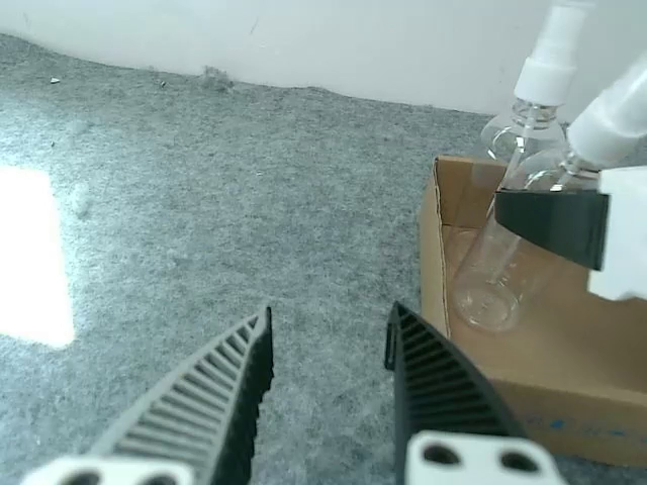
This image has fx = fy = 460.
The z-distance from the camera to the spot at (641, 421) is 17.2 cm.
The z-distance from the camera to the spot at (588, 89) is 40.5 cm.
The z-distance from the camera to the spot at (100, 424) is 20.9 cm.
